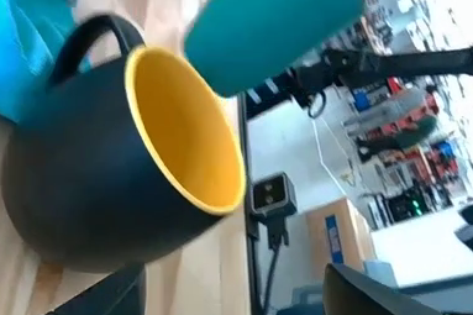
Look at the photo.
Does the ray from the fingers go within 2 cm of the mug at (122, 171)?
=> No.
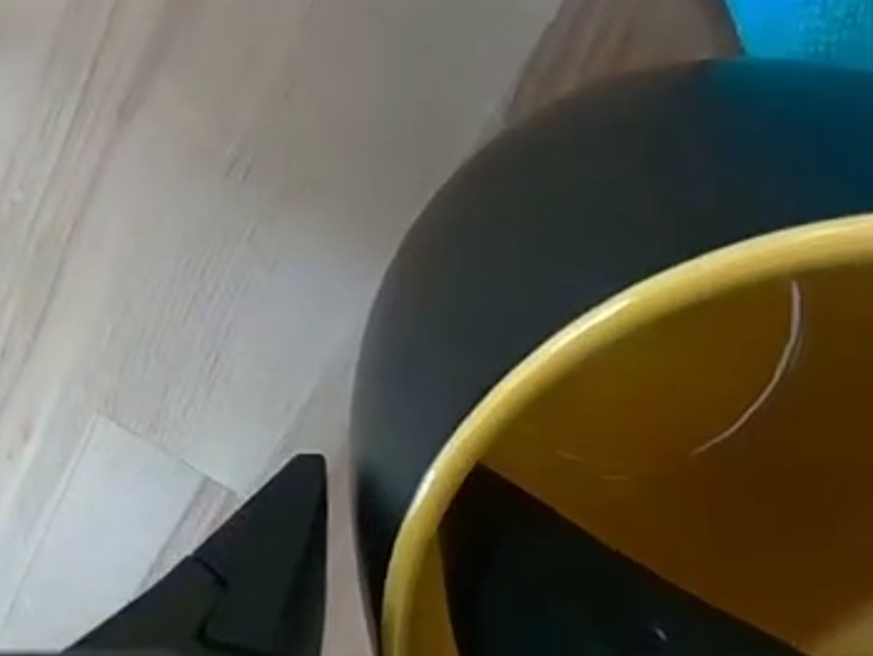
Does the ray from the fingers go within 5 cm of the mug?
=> No.
